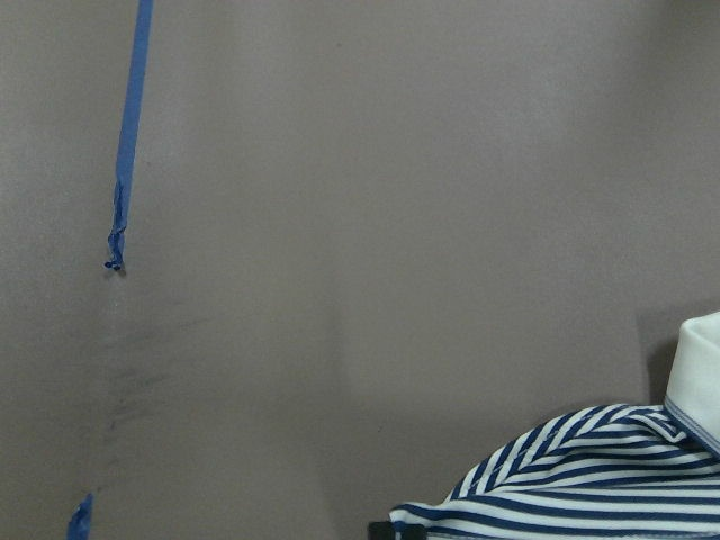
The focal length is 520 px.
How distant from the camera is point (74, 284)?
27.2cm

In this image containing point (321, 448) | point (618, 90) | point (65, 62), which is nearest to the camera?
point (321, 448)

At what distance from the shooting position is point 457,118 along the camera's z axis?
294mm

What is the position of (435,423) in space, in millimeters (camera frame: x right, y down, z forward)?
(35, 69, 242)

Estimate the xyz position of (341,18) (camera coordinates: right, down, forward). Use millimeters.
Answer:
(-12, -156, 321)

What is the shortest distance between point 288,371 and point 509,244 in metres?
0.128

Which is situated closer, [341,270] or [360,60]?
[341,270]

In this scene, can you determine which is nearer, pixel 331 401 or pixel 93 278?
pixel 331 401

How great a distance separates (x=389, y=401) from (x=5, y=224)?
22.9 centimetres

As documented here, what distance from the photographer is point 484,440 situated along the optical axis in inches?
9.38

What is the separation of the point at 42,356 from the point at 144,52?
0.187 metres

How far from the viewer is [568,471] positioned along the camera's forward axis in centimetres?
22.6

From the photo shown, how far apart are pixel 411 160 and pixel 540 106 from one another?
0.080m

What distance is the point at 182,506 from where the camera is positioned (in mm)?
235

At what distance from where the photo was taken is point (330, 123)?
0.976 feet

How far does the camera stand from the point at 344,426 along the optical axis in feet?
0.797

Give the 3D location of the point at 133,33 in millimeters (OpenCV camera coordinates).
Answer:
(-141, -149, 324)

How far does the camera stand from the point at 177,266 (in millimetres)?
273

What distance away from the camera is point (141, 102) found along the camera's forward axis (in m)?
0.307

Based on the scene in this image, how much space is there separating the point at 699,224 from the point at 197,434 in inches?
10.65

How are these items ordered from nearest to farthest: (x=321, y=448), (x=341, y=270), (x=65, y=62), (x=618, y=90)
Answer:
(x=321, y=448)
(x=341, y=270)
(x=618, y=90)
(x=65, y=62)

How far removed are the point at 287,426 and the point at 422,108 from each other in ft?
0.614

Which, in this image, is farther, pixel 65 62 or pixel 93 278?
pixel 65 62
